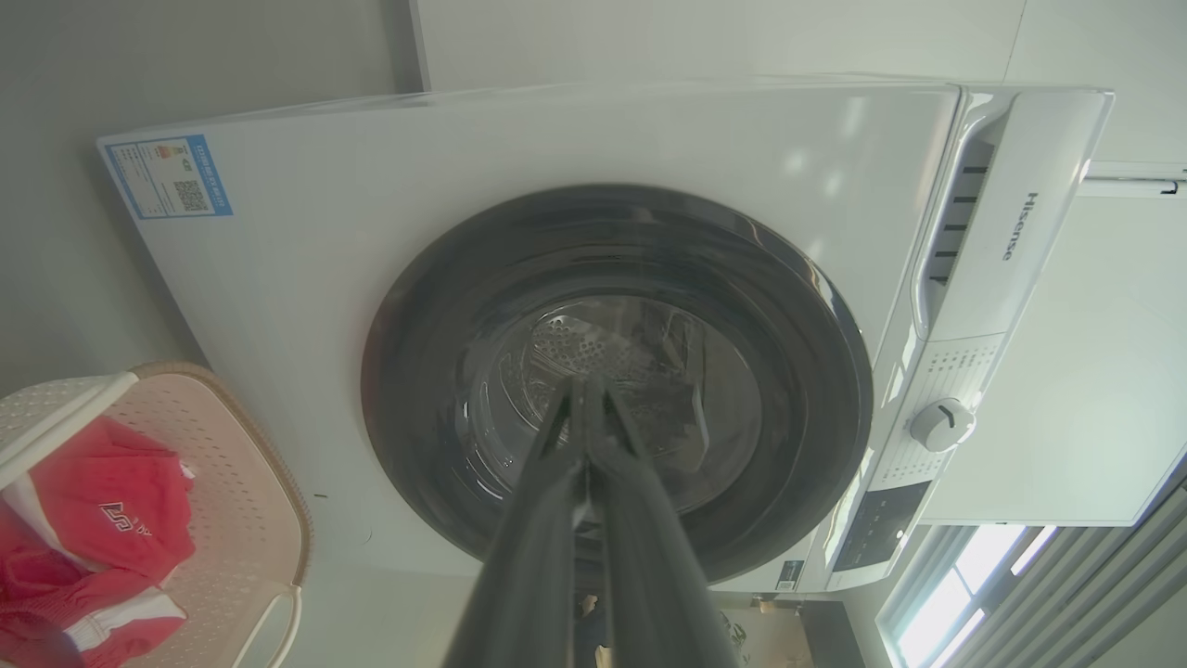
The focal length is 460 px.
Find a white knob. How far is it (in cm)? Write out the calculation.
Pixel: (941, 424)
Endpoints: (923, 444), (963, 404)
Apparent span = √((963 - 923)² + (444 - 404)²) = 57 px
True span ≈ 5.9 cm
Depth = focal length × true span / apparent span = 460 × 5.9 / 57 = 47.6 cm
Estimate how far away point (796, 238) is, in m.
0.349
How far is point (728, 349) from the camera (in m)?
0.420
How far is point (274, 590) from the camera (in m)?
0.468
